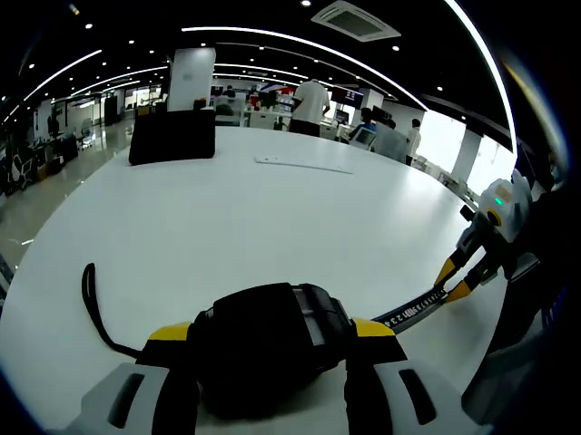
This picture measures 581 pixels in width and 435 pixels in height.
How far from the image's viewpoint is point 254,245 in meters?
0.22

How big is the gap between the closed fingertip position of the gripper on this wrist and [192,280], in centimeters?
10.0

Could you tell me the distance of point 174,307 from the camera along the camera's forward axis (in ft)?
0.46

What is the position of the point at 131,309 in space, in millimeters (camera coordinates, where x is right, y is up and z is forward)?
(-132, -72, 123)

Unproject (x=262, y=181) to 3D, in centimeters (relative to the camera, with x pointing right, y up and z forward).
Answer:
(-3.3, 8.9, 35.9)

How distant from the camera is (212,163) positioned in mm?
398

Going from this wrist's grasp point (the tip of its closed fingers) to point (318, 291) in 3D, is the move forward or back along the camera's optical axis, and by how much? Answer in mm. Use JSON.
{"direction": "back", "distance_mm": 31}

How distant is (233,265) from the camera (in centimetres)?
19.2

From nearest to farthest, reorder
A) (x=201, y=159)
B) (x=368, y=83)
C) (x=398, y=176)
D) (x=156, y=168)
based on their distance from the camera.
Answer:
(x=156, y=168) → (x=201, y=159) → (x=398, y=176) → (x=368, y=83)

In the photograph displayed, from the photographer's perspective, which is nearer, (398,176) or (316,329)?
(316,329)

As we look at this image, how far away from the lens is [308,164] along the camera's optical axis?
0.50 meters

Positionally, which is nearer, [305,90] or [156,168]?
[156,168]

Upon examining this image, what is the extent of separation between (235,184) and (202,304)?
23.3cm

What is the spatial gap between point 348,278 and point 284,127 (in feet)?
11.43

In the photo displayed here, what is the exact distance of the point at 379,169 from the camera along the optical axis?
0.67 meters

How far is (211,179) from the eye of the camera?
0.33m

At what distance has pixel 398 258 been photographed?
0.25 metres

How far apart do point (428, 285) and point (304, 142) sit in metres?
0.71

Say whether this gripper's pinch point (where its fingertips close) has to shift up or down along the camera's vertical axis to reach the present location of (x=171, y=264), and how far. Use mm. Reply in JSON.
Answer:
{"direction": "up", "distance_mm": 22}

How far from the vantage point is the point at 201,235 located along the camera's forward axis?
8.51 inches

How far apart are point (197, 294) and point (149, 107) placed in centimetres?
631.6

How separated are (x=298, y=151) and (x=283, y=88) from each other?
257.33 inches

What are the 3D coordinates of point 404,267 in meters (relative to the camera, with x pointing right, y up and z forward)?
(0.180, -0.057, 0.234)

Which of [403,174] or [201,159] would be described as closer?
[201,159]

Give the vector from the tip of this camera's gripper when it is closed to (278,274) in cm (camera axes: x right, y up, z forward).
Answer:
(-0.5, 1.2, 7.8)

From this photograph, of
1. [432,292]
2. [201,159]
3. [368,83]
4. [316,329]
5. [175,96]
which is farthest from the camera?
[368,83]

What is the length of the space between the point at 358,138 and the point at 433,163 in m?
3.50
